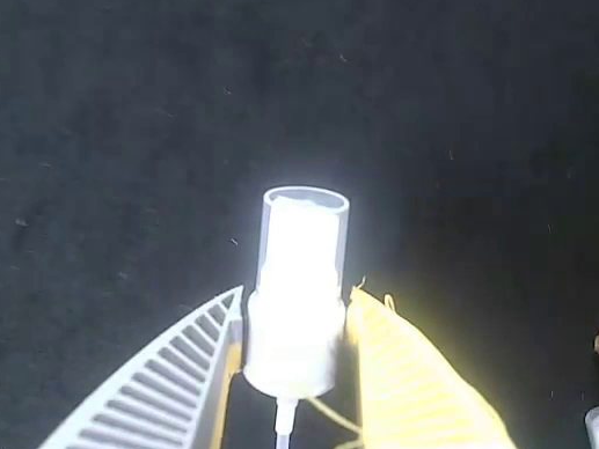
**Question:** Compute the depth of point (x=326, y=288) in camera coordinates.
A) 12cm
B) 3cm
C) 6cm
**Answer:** A

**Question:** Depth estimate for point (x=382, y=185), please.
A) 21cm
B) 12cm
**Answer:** A

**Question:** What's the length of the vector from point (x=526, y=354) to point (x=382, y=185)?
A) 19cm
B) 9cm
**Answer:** B

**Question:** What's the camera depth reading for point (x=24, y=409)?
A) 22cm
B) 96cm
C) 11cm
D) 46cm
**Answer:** A

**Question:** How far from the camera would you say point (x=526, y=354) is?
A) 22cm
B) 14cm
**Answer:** A

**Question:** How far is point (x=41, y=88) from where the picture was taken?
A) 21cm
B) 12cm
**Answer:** A

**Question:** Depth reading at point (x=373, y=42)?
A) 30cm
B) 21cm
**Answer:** B

